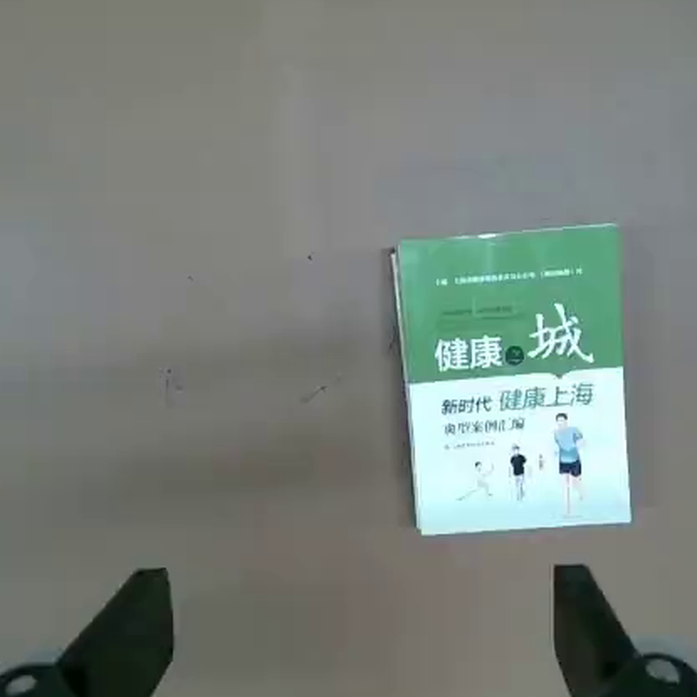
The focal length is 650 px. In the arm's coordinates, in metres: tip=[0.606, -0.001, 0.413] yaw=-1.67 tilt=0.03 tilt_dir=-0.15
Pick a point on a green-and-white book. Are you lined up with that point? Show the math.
Green-and-white book: pixel (518, 377)
Where the gripper would land: (394, 365)
Offset right in the image ~ 0.098 m
Offset up in the image ~ -0.006 m
Image right, in the arm's axes = (cos(yaw), sin(yaw)) = (cos(-1.67), sin(-1.67)) = (-0.099, -0.995)
Image up, in the arm's axes = (-sin(yaw), cos(yaw)) = (0.995, -0.099)
Move = offset right * image right + offset up * image up = 0.098 * (-0.099, -0.995) + (-0.006) * (0.995, -0.099) = (-0.016, -0.097) m
Goal = tip + move = (0.606, -0.001) + (-0.016, -0.097) = (0.590, -0.098) m
Length of the move = sqrt((-0.016)**2 + (-0.097)**2) = 0.098 m
Lined up (within 0.02 m)? 0.098 >= 0.02, so no
